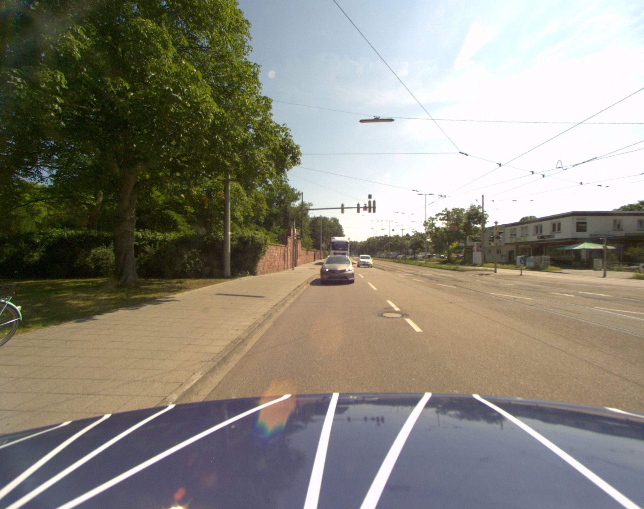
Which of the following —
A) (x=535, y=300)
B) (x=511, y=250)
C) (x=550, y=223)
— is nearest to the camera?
(x=535, y=300)

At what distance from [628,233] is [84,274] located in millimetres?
46568

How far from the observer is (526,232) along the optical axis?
133ft

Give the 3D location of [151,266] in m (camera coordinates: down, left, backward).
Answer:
(0.60, 8.29, -13.88)

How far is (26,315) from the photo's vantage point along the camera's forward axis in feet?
22.0

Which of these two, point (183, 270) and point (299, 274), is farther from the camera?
point (299, 274)

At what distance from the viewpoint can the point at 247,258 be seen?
48.5ft

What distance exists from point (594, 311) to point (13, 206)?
26.9 metres

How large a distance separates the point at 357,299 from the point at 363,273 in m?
13.0

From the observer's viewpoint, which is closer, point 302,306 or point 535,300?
point 302,306

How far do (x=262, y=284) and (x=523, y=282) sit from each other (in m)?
15.3

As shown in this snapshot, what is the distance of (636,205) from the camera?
43103mm

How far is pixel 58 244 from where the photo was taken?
1473 centimetres

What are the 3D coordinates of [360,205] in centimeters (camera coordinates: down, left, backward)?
(-421, -339, -2334)

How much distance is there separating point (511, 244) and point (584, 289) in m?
39.1

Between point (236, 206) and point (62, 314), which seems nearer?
point (62, 314)

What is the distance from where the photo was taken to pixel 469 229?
153 feet

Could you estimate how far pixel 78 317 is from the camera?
6.54m

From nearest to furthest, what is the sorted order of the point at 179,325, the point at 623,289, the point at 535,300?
the point at 179,325, the point at 535,300, the point at 623,289

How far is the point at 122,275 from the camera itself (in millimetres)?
10338

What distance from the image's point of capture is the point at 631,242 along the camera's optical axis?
93.6 feet

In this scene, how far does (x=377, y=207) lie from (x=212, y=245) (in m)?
13.6

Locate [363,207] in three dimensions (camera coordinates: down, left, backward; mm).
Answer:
(-4062, -3670, -23227)
